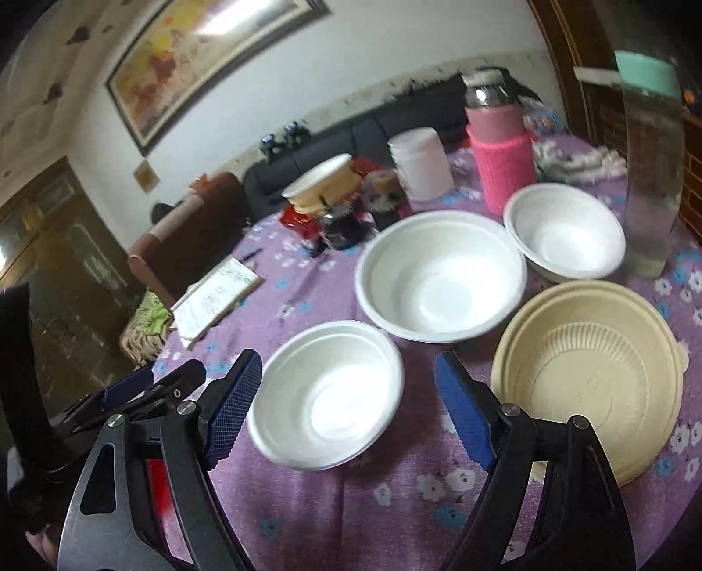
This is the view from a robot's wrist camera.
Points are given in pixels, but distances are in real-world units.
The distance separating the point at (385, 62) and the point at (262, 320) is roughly 1491 millimetres.
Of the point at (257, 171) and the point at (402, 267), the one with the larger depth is the point at (257, 171).
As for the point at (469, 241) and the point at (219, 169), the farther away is the point at (219, 169).
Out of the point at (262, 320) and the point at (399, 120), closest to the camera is the point at (262, 320).
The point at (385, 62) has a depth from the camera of 1080 millimetres.
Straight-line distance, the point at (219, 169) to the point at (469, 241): 1957 millimetres.
